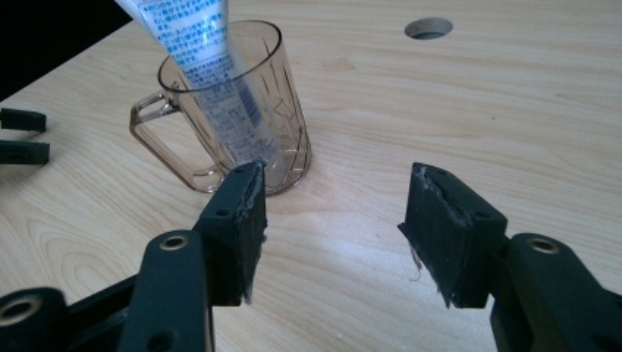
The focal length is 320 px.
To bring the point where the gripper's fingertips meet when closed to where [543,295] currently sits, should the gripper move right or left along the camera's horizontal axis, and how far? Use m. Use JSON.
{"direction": "right", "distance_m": 0.031}

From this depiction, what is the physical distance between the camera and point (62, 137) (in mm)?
373

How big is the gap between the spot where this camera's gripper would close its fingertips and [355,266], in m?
0.093

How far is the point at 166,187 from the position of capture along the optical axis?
0.273 metres

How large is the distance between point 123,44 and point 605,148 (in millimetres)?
632

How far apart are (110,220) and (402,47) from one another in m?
0.321

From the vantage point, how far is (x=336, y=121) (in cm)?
27.9

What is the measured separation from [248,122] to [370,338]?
0.445 ft

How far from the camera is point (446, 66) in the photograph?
11.64 inches

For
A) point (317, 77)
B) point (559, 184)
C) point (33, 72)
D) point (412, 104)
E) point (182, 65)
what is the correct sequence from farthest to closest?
1. point (33, 72)
2. point (317, 77)
3. point (412, 104)
4. point (559, 184)
5. point (182, 65)

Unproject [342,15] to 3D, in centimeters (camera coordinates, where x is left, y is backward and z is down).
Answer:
(-4.2, -41.5, -21.0)

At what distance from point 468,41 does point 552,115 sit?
4.83 inches

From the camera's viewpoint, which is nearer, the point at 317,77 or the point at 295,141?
the point at 295,141

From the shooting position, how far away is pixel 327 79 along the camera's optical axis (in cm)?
32.4

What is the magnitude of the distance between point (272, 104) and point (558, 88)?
0.737 feet

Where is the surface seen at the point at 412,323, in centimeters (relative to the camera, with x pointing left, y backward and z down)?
(-5.3, -16.3, 7.6)

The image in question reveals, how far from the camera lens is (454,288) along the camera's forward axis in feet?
0.246

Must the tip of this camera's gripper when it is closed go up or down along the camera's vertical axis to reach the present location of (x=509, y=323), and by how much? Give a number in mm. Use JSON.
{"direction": "down", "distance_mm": 24}

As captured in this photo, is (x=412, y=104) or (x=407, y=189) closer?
(x=407, y=189)

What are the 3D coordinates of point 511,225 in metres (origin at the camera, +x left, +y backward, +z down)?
(-0.117, -0.185, 0.029)

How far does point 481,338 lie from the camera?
0.153 m

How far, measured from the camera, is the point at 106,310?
6.3 cm

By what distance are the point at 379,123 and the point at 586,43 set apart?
194 mm

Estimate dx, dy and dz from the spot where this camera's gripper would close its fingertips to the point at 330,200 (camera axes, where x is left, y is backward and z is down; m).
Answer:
(-0.006, -0.113, 0.011)

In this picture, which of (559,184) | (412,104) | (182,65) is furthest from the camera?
(412,104)

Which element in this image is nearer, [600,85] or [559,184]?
[559,184]

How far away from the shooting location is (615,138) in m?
0.207
